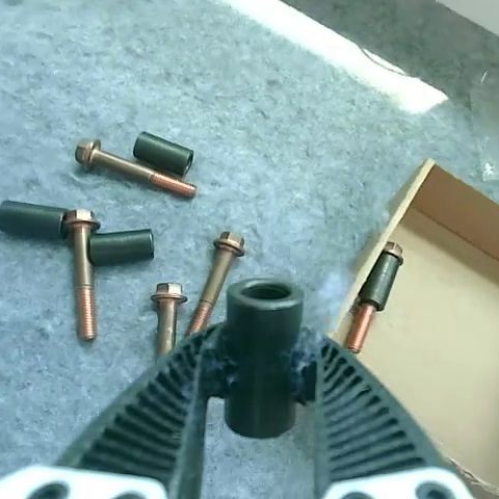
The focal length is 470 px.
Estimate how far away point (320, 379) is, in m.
0.103
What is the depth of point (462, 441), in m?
0.280
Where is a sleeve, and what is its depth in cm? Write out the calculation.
Location: (264, 313)
Edge pixels: (258, 438), (266, 278)
Size in the image = sqrt((266 - 258)**2 + (438 - 278)**2) = 160 px
Actual size ~ 3.8 cm
Distance from the camera = focal length * actual size / size in the image = 470 * 3.8 / 160 = 11.2 cm
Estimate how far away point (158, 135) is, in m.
0.315
